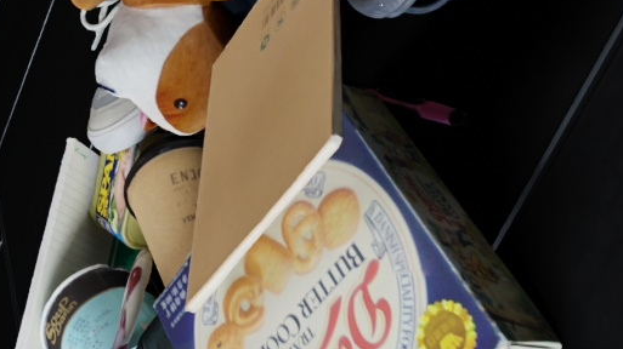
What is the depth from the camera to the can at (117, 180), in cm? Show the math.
Edge pixels: (155, 130), (136, 250)
True span across the view ≈ 10.2 cm
Apparent span = √((155 - 136)² + (250 - 130)²) = 121 px
Focal length ≈ 1110 px
Depth = focal length × true span / apparent span = 1110 × 10.2 / 121 = 93.6 cm
